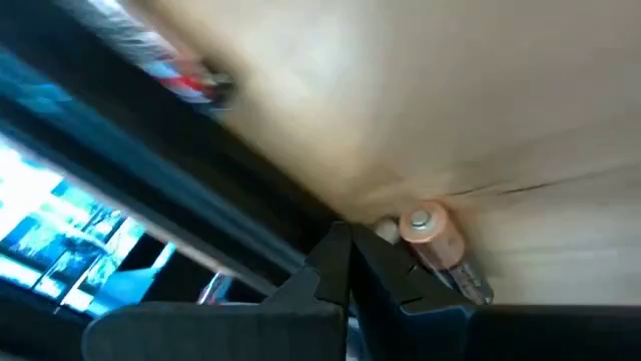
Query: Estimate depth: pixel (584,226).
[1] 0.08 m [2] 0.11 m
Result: 1
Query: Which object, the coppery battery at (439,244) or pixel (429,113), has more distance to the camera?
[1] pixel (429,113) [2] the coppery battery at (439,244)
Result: 2
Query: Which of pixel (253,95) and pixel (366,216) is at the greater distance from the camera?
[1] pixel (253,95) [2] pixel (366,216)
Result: 2
